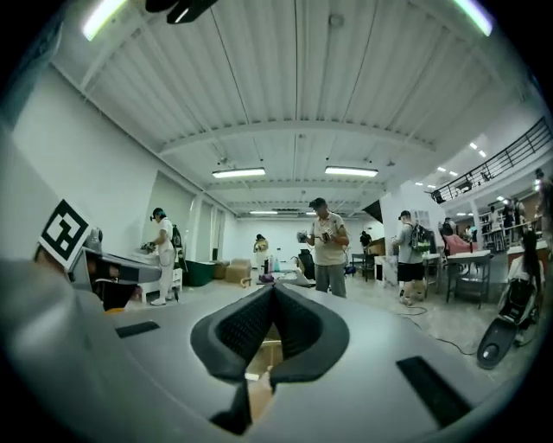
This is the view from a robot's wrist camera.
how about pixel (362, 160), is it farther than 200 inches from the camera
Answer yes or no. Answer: no
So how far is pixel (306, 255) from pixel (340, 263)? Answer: About 212 centimetres, straight-line.
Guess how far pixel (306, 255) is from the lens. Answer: Estimated at 341 centimetres.
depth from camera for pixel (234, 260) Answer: Roughly 412 centimetres.
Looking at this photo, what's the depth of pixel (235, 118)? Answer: Roughly 168 centimetres.
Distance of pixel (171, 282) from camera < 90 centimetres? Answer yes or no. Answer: no
